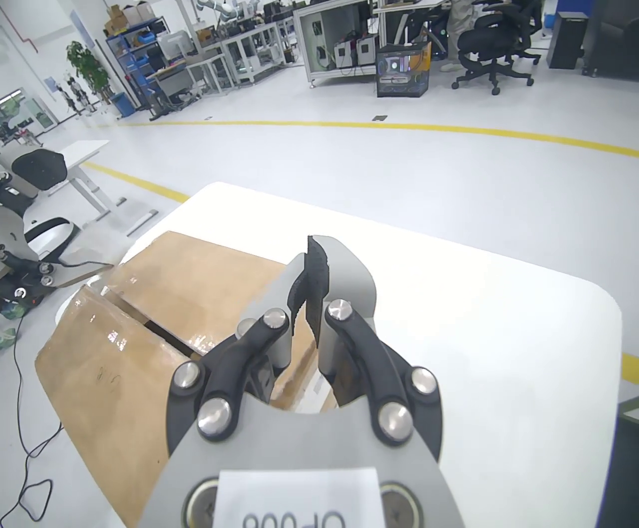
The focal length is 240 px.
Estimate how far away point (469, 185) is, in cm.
135.9
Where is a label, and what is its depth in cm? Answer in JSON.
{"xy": [327, 497], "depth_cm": 4.5}
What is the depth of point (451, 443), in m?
0.25
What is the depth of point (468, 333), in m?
0.32
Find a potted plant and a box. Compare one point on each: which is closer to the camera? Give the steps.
Potted plant: at (87, 66), depth ~ 430.7 cm
Box: at (402, 74), depth ~ 225.3 cm
Depths: 225.3 < 430.7
Answer: box
